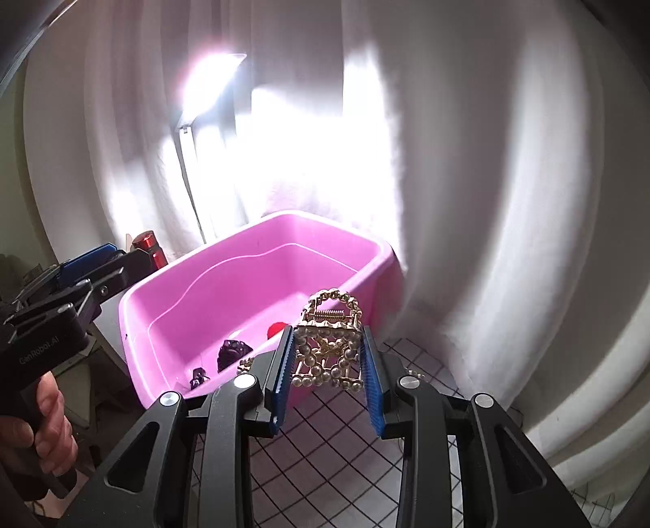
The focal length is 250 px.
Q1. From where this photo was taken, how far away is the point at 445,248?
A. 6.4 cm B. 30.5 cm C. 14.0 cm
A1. B

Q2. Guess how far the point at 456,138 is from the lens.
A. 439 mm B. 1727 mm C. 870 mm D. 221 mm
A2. D

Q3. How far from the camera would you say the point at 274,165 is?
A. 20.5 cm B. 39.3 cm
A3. B

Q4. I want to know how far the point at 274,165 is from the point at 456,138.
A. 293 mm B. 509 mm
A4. A

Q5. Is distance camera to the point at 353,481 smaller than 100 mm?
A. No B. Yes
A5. A

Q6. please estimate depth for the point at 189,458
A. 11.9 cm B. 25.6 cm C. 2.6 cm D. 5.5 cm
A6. D

